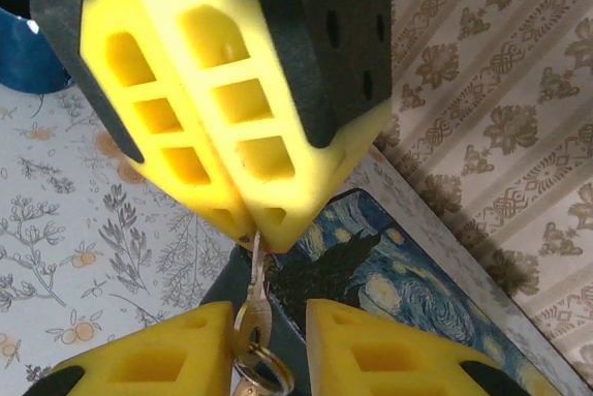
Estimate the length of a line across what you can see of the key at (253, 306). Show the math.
Real size ≈ 3.0 cm
Endpoints: (250, 365), (259, 232)
Apparent size = sqrt((259 - 250)^2 + (365 - 232)^2) = 133 px
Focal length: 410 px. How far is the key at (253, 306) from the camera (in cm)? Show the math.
Depth = focal length * real size / apparent size = 410 * 3.0 / 133 = 9.2 cm
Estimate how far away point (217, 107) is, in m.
0.069
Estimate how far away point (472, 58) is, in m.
0.572
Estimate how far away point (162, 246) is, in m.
0.348
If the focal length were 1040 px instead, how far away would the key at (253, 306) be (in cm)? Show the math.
Depth = focal length * real size / apparent size = 1040 * 3.0 / 133 = 23.5 cm
